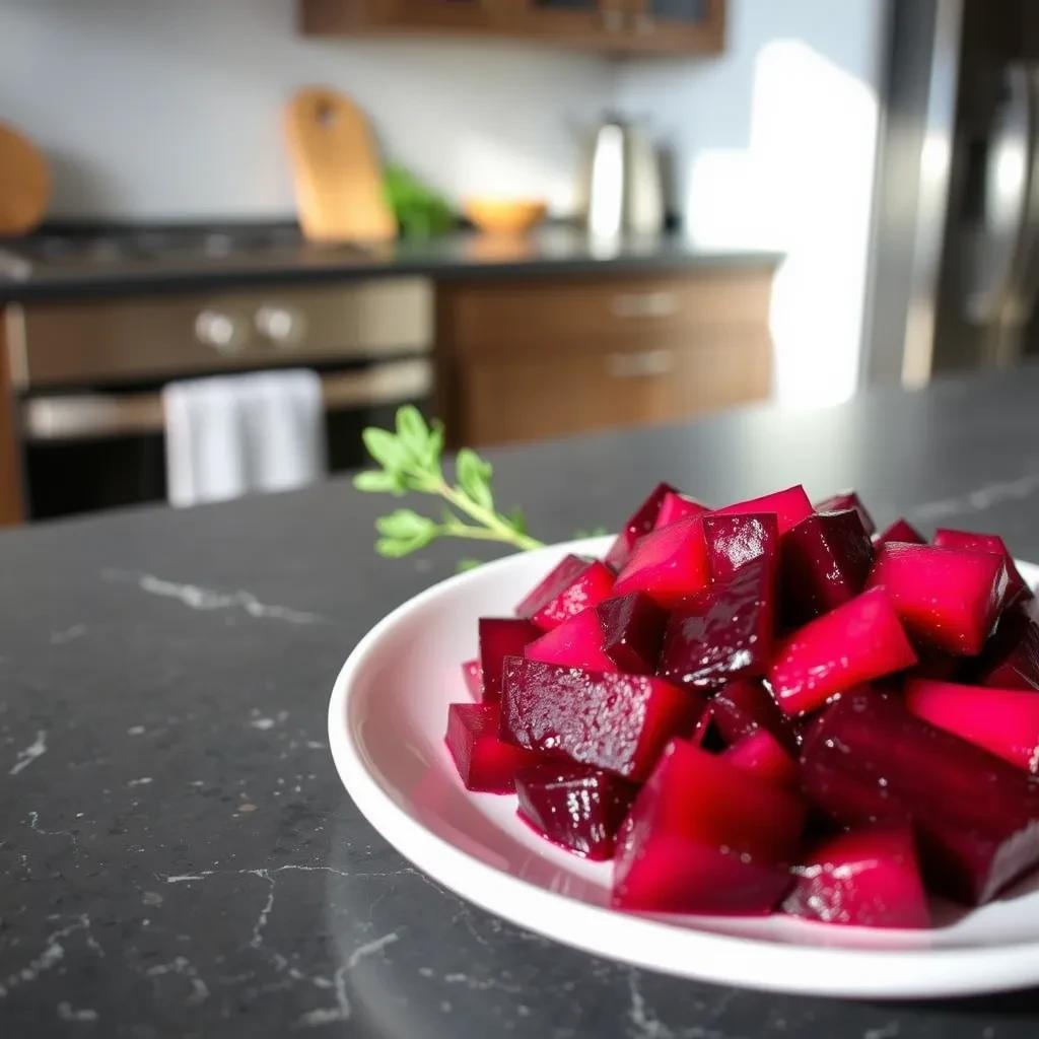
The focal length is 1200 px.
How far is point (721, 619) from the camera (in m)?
0.493
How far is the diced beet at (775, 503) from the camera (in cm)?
58.1
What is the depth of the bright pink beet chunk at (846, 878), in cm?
43.0
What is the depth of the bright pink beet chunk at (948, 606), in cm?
50.9
